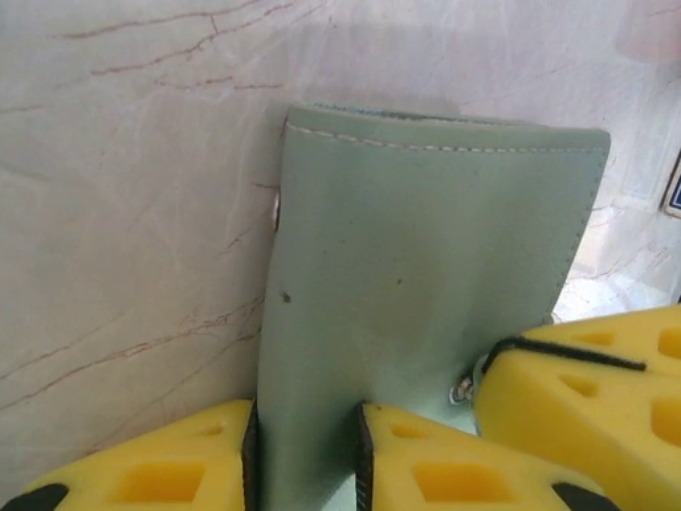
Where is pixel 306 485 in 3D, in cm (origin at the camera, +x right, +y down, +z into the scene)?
(-0.6, 3.8, 8.6)

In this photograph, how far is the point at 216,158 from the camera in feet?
0.230

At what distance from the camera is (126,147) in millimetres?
61

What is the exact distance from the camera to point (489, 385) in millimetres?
94

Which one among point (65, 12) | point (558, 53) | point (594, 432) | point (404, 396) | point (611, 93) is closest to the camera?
point (65, 12)

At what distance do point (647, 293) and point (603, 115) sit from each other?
124 mm

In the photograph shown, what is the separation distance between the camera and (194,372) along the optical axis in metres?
0.082

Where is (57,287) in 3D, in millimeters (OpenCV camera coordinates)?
(-35, 4, 62)

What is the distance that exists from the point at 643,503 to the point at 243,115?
0.231 feet

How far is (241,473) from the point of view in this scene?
0.067m

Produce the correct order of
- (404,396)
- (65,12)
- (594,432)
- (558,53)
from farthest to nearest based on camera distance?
1. (558,53)
2. (404,396)
3. (594,432)
4. (65,12)

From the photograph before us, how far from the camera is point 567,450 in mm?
77

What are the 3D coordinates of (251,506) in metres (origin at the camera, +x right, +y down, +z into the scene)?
(-0.013, 0.037, 0.077)

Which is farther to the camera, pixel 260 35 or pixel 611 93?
pixel 611 93

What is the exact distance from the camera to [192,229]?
2.83 inches

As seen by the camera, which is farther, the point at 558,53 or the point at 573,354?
the point at 558,53

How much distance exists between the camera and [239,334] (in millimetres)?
85

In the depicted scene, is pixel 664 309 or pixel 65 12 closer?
pixel 65 12

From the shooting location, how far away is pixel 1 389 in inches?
2.45

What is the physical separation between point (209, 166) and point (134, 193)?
1.1cm

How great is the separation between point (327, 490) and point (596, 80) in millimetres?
117

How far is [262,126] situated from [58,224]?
0.099 ft

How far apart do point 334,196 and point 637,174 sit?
0.150 m
